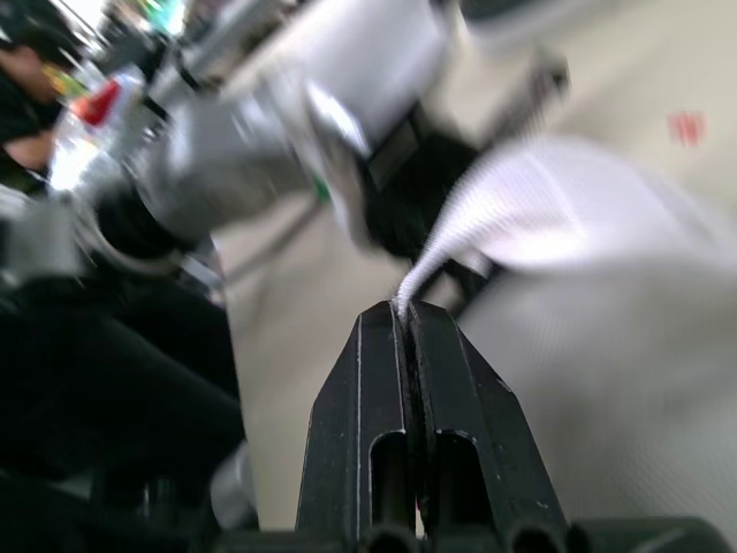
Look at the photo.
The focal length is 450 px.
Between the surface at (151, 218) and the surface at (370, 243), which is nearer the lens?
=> The surface at (370, 243).
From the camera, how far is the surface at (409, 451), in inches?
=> Approximately 2.5 inches.
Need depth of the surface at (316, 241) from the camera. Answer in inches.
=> Approximately 12.7 inches.
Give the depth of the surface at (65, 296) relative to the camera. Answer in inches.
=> Approximately 10.0 inches.
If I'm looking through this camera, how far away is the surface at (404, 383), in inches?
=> Approximately 2.7 inches.
